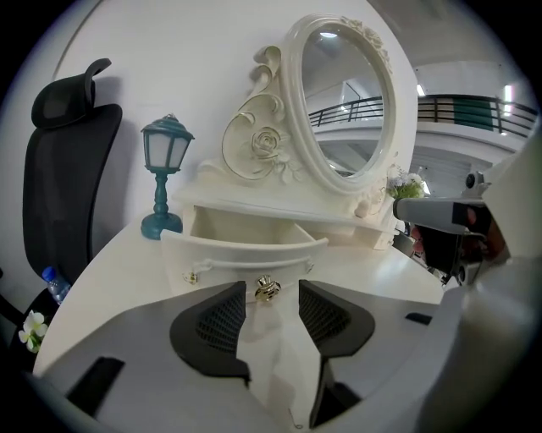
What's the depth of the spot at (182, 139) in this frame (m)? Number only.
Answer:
0.142
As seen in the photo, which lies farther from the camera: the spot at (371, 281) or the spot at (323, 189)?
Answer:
spot at (323, 189)
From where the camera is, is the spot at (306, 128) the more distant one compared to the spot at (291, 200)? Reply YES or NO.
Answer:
NO
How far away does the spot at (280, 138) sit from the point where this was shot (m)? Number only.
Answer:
0.248
